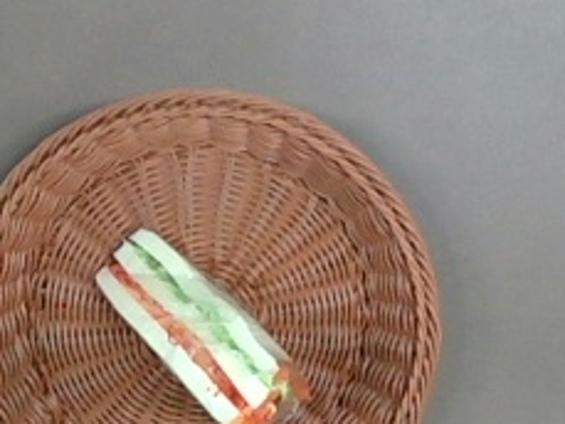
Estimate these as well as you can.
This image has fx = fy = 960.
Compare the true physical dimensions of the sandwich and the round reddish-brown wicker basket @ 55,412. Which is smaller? The sandwich.
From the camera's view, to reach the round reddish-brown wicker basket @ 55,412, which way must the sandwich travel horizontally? Left.
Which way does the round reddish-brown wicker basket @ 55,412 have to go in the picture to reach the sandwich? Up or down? Up.
